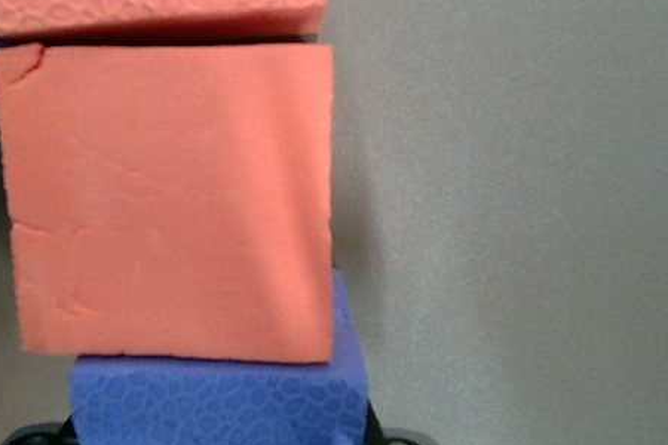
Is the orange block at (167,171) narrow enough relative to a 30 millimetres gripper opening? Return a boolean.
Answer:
false
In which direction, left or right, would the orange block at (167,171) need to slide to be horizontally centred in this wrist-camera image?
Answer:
right
